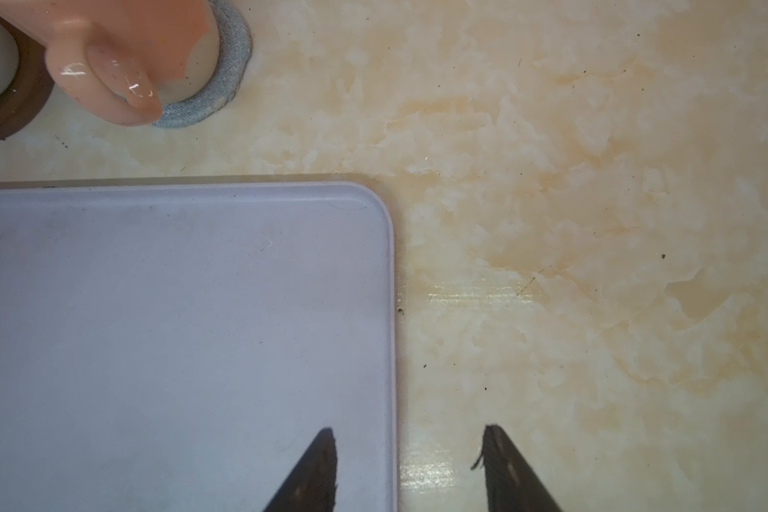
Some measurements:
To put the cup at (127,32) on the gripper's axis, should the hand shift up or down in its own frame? Shift up.
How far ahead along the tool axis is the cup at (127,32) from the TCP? 14.4cm in the pointing direction.
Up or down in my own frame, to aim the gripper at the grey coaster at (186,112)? You'd move up.
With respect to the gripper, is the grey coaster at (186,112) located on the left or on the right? Looks like left.
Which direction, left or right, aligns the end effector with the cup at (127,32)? left
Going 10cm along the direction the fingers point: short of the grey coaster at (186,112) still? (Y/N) Y.
